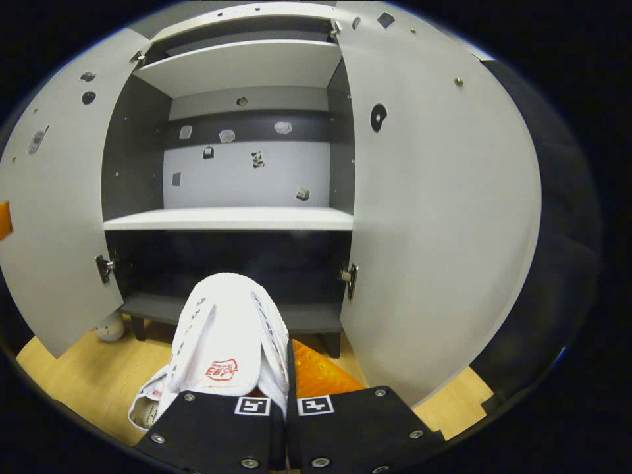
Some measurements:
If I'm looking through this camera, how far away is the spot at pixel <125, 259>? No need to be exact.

32 centimetres.

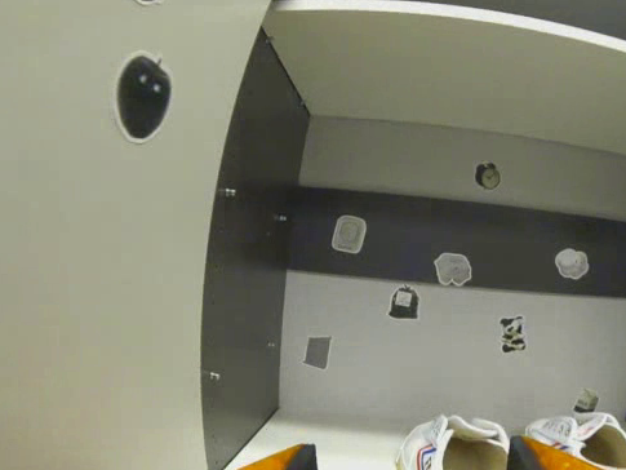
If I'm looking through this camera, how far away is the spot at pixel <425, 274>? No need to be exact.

50 centimetres.

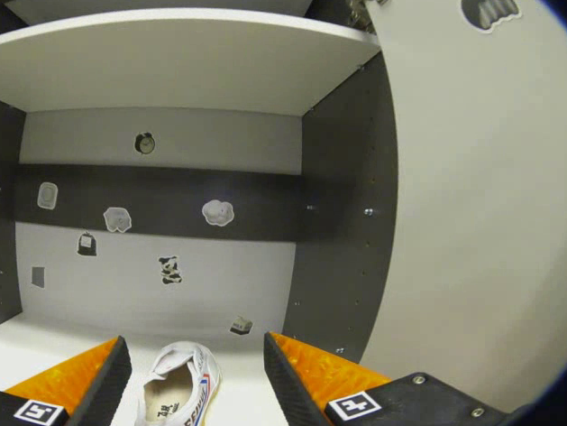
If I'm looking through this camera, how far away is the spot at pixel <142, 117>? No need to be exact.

38 centimetres.

